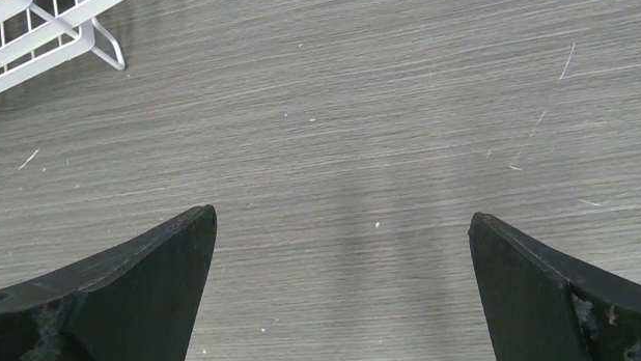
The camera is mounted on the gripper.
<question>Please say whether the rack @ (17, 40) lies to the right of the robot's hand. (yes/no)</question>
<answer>no</answer>
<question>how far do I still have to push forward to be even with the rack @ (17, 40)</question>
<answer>7.7 in</answer>
